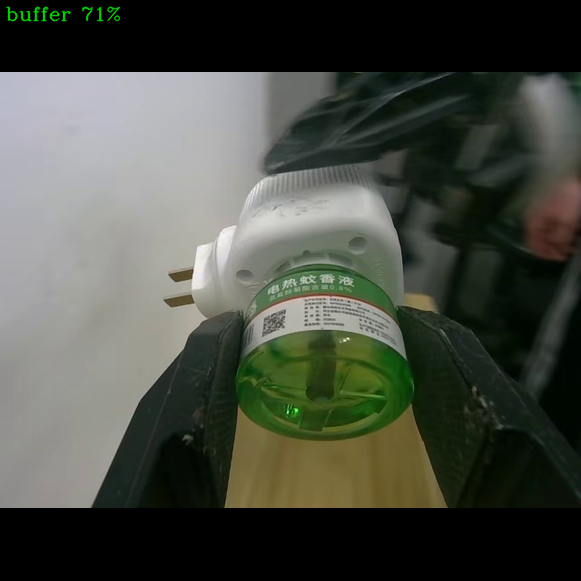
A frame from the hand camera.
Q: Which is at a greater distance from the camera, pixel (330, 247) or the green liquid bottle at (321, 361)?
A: Pixel (330, 247)
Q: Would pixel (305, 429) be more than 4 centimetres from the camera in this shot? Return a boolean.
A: True
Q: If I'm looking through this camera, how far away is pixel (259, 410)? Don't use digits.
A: Nine centimetres
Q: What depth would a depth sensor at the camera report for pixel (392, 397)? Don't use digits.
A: Eight centimetres
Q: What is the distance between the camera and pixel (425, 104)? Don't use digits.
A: Ten centimetres
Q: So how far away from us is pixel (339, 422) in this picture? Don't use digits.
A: Nine centimetres
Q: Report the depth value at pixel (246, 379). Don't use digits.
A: Eight centimetres
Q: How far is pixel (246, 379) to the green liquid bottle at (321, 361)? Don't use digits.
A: Two centimetres
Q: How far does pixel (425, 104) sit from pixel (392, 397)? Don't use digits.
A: Eight centimetres
